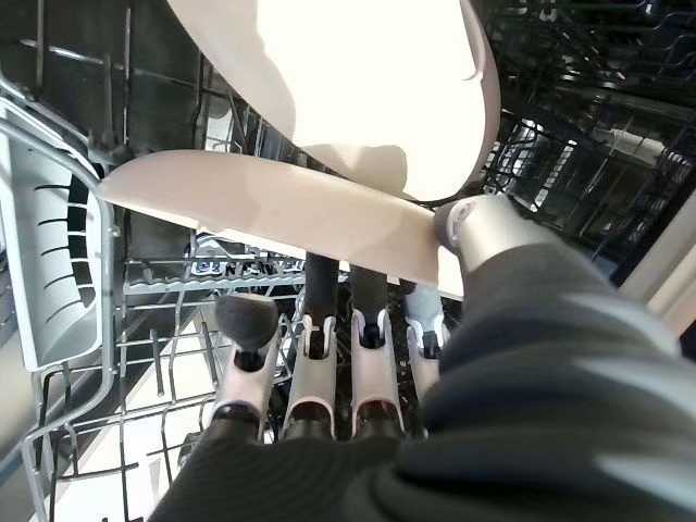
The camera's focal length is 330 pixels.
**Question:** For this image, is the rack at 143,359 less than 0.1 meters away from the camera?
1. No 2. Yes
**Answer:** 1

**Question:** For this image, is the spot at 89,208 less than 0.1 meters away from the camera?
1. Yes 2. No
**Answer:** 2

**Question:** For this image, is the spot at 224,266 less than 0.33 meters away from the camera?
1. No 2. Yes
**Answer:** 2

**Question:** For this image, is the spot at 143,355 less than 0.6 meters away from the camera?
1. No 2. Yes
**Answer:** 2

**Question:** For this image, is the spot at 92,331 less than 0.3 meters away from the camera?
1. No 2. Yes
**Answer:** 2

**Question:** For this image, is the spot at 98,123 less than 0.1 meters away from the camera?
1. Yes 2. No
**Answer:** 2

